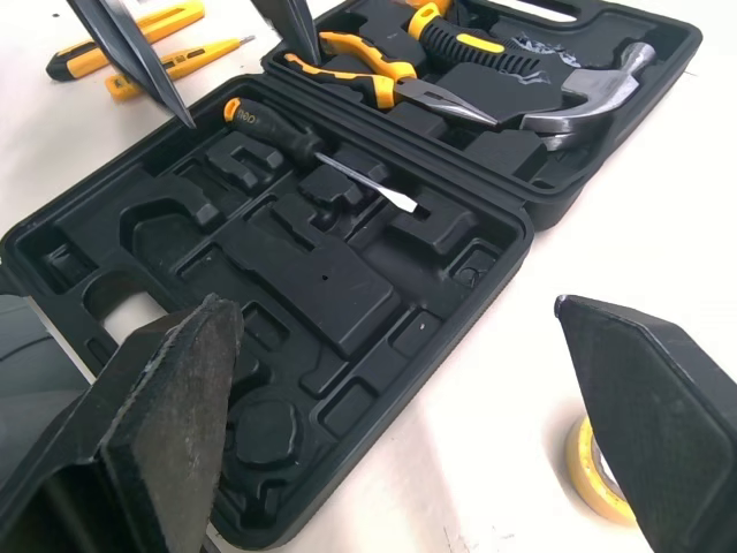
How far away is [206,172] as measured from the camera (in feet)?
0.884

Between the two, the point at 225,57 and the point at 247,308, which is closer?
the point at 247,308

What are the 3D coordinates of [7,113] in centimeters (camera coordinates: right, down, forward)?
(-27.4, -12.7, 33.5)

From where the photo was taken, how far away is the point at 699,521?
0.060 metres

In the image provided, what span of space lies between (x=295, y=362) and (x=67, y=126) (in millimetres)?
264

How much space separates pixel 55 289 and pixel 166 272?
0.055 m

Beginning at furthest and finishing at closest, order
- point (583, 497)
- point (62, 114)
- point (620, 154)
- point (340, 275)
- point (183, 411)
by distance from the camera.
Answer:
point (62, 114), point (620, 154), point (340, 275), point (583, 497), point (183, 411)

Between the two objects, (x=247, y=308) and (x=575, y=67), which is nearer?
(x=247, y=308)

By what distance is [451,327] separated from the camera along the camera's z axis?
7.11 inches

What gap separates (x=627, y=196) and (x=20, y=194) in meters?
0.357

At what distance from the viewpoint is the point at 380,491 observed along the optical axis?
0.172 m

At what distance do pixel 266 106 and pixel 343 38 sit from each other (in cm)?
7.6

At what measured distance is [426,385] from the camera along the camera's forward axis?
0.194 m

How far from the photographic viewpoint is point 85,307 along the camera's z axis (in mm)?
214

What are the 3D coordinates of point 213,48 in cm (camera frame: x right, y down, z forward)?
(-12.4, -18.4, 35.2)

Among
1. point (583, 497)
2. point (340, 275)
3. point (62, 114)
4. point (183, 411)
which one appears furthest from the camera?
point (62, 114)

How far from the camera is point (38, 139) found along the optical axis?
1.015 feet

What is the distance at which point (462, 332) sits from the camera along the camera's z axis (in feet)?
0.601

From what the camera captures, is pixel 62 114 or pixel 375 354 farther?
pixel 62 114

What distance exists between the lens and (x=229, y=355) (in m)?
0.095

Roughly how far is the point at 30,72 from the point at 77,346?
304 mm

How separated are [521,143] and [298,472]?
187 mm

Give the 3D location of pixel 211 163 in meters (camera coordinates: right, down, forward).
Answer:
(-0.094, -0.070, 0.265)
